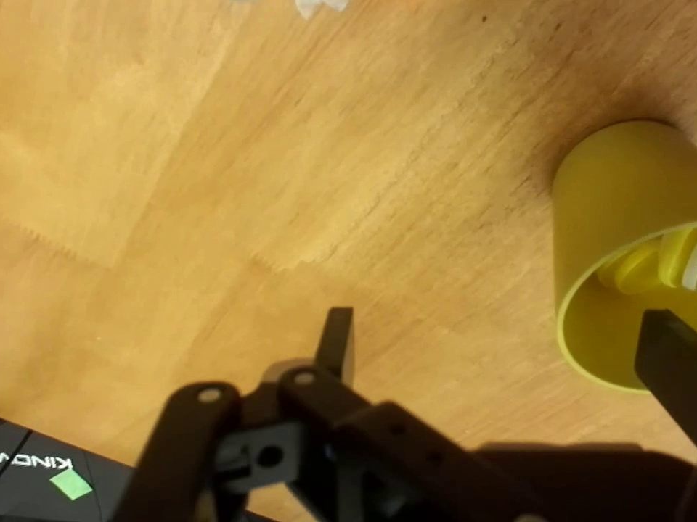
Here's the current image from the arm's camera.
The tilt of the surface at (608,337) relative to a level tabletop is 76 deg.
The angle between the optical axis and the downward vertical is 42 deg.
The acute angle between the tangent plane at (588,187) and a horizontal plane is 82 deg.
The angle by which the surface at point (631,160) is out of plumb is 9 deg.
